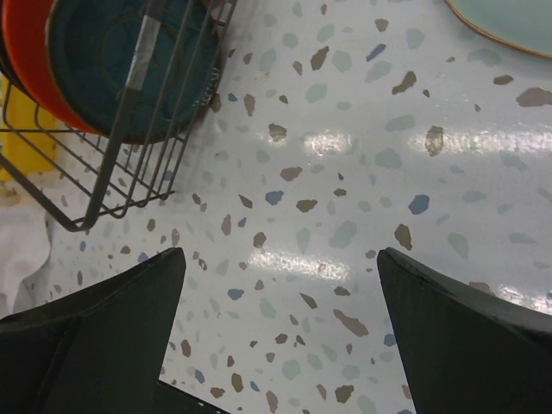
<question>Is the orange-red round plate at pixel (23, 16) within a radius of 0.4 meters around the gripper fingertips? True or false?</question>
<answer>true</answer>
